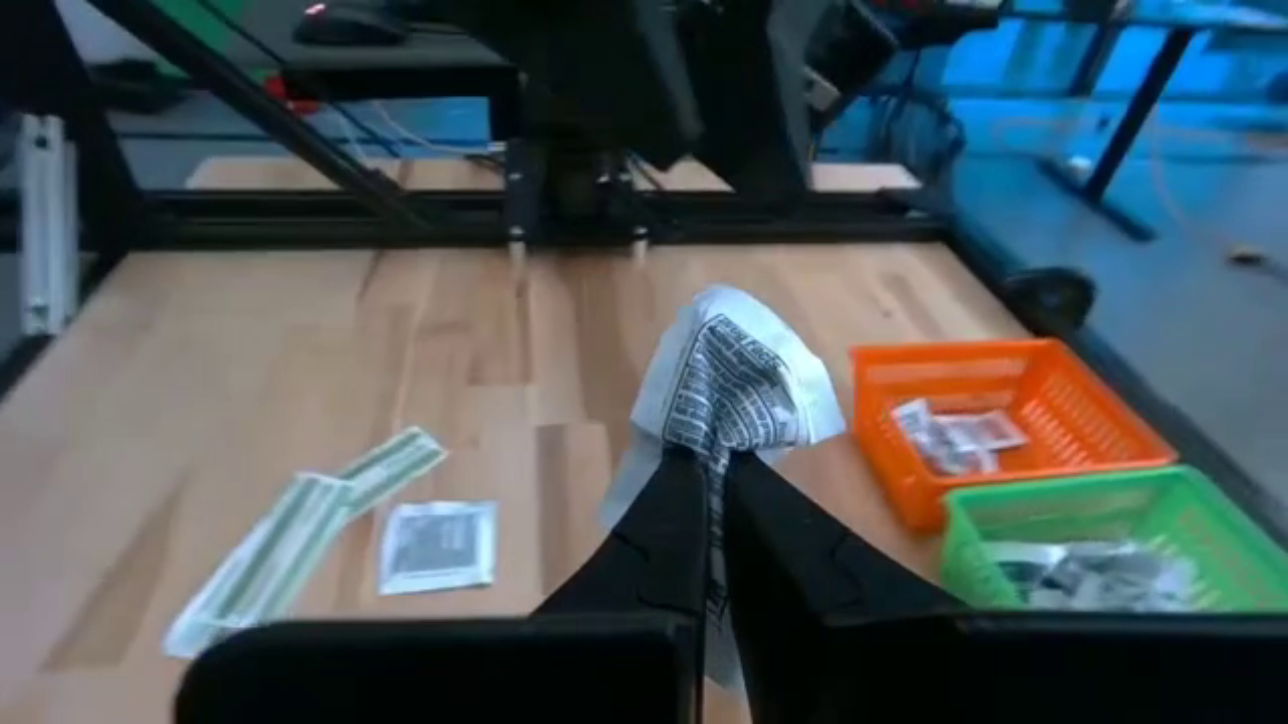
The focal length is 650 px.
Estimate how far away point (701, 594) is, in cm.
6.3
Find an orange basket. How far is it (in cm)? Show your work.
Location: (1017, 375)
Edge pixels: (863, 449), (1100, 380)
Size in the image = √((1100 − 863)² + (449 − 380)²) = 247 px
Real size ≈ 15.5 cm
Depth = focal length × real size ÷ size in the image = 650 × 15.5 ÷ 247 = 40.8 cm
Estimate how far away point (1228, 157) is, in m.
3.342
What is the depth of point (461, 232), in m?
0.556
